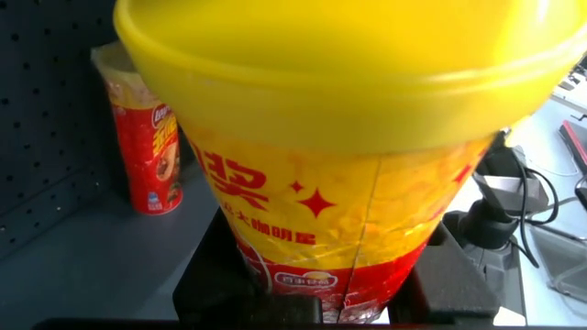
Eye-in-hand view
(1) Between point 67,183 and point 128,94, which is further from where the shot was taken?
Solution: Point 67,183
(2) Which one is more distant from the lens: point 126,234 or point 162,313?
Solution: Point 126,234
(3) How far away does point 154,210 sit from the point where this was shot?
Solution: 362 mm
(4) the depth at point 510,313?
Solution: 366 mm
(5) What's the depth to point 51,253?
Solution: 305 mm
